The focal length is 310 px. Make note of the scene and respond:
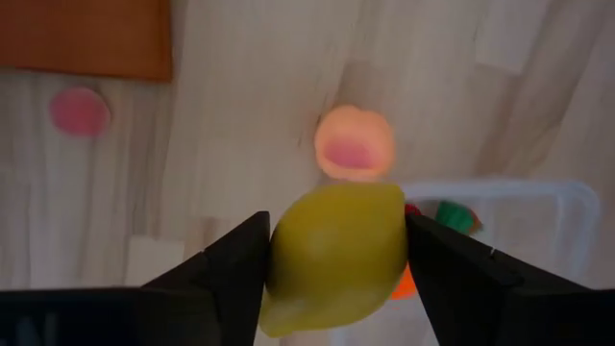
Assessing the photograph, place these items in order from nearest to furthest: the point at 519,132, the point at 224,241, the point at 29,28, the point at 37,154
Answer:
the point at 224,241
the point at 29,28
the point at 37,154
the point at 519,132

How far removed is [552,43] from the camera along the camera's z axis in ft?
0.752

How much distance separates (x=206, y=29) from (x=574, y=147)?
30.2 centimetres

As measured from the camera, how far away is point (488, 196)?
0.855 feet

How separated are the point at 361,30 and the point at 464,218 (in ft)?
0.504

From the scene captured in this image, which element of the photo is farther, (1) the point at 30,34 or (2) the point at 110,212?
(2) the point at 110,212

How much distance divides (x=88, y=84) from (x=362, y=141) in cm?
18.1

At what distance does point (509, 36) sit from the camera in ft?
0.734

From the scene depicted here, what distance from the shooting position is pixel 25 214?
222 millimetres

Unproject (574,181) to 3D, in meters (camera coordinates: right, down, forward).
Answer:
(0.230, 0.004, 0.267)

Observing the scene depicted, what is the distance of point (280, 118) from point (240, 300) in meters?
0.163

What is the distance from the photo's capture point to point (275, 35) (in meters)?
0.205

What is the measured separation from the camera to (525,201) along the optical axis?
26.7 centimetres

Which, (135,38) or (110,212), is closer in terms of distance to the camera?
(135,38)

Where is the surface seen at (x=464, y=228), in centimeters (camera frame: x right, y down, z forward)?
(11.4, 3.8, 22.7)

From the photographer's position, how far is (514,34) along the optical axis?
0.734ft

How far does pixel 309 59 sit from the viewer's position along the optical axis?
0.212 meters

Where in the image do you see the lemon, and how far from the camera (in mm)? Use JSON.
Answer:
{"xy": [331, 251], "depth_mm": 84}
